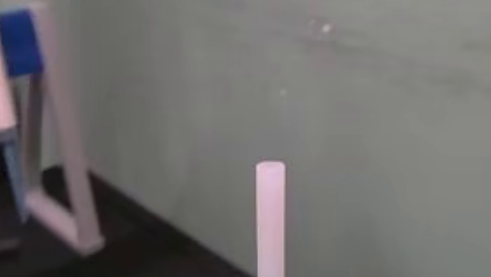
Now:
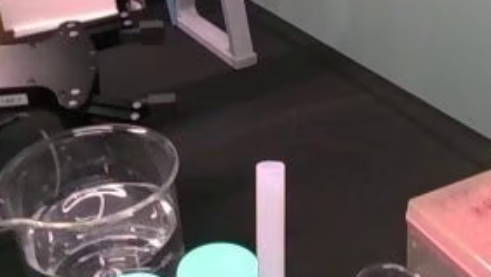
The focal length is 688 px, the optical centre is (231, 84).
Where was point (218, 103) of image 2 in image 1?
out of view
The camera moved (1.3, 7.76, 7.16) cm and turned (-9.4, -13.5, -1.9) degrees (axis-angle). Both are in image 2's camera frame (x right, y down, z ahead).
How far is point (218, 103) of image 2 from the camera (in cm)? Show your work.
Match in image 1: out of view, so can't triangulate
Estimated depth ≈ 67.1 cm
